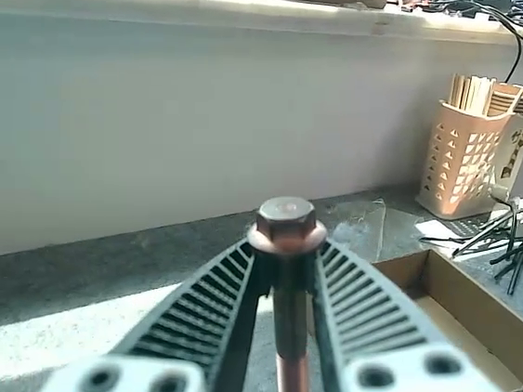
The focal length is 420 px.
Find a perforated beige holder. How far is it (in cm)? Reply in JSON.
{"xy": [465, 138], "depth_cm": 55.0}
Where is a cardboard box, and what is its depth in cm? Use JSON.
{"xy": [511, 352], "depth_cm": 36.3}
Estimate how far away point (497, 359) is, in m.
0.375
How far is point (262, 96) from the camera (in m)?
0.506
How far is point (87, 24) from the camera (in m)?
0.391
